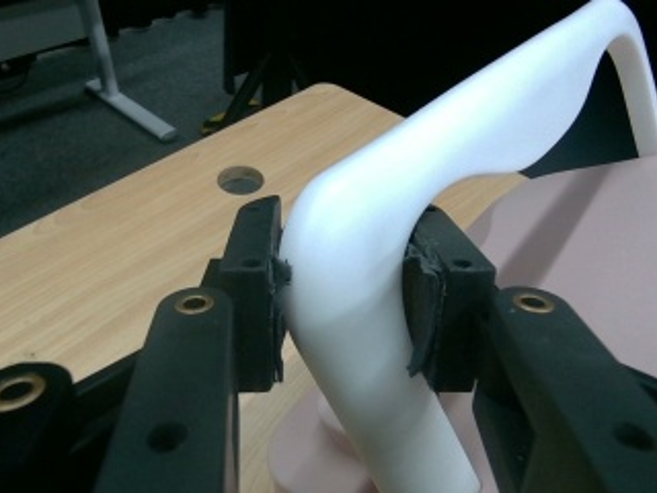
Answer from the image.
Query: How far does the camera sit from the surface at (113,126), in cm? Number only.
Result: 161.3
Query: dist the handle near (446,155) to the surface at (245,339), in cm? Number only.
Result: 6.1
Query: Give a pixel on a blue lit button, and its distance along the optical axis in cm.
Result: not visible
